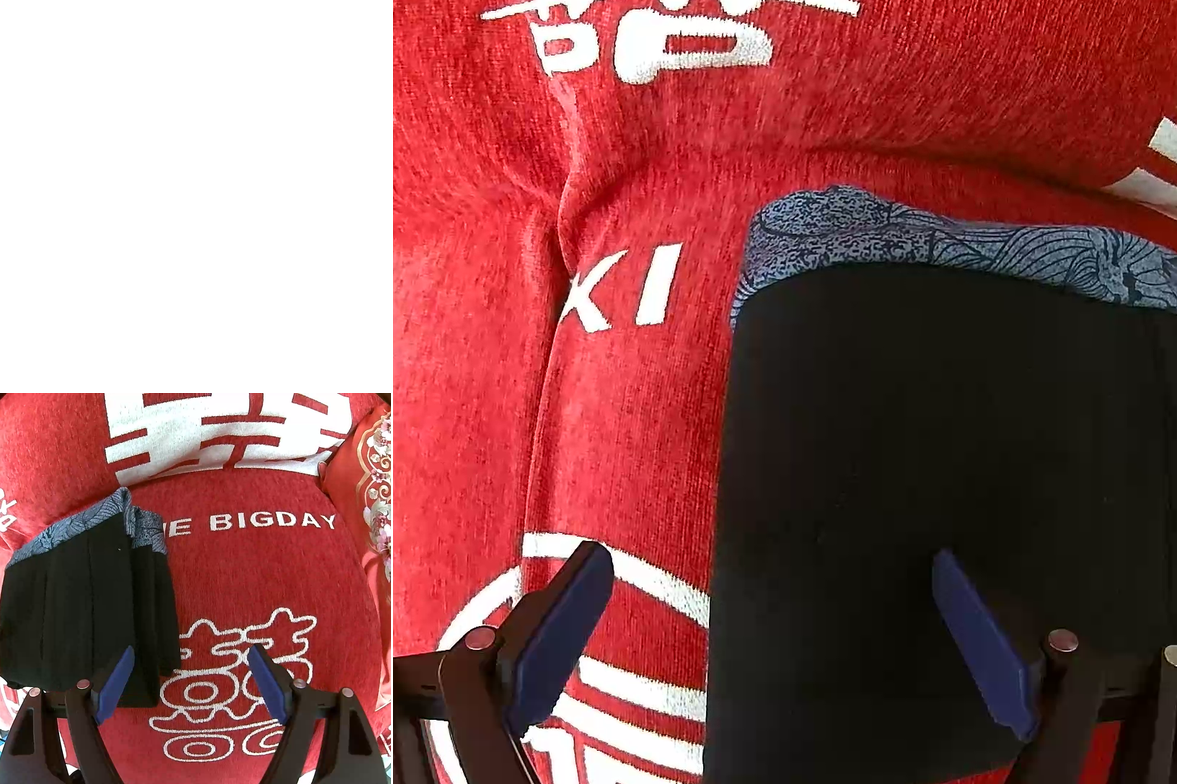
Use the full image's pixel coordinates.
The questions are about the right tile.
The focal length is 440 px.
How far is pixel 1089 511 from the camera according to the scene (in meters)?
0.119

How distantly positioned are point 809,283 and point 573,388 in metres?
0.147

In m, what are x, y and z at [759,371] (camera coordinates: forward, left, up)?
(0.134, 0.008, 0.006)

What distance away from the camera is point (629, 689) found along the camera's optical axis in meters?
0.162

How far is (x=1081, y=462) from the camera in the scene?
0.405ft

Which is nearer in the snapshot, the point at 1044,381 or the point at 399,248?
the point at 1044,381

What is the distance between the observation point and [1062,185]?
0.720ft

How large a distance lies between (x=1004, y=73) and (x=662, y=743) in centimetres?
34.1

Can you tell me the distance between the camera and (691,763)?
147 mm

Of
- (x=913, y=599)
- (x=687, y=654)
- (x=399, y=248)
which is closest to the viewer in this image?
(x=913, y=599)

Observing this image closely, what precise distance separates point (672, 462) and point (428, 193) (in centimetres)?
24.0

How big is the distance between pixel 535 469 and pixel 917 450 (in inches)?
7.54

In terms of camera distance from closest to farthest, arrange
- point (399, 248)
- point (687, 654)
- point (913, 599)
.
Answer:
point (913, 599) < point (687, 654) < point (399, 248)

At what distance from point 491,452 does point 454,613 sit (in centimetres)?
9.5

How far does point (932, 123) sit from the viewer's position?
185 millimetres

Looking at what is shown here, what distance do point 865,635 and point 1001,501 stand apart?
55 mm

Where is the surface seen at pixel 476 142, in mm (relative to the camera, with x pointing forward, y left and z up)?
(176, 168, 143)

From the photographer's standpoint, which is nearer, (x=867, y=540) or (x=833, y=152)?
(x=867, y=540)

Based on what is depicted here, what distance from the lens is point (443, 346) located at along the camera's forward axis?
0.716 feet

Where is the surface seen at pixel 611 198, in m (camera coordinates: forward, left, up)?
(0.233, 0.100, 0.116)

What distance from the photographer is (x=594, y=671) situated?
0.551 ft

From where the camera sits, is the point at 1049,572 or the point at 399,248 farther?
the point at 399,248

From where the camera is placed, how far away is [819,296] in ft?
0.440
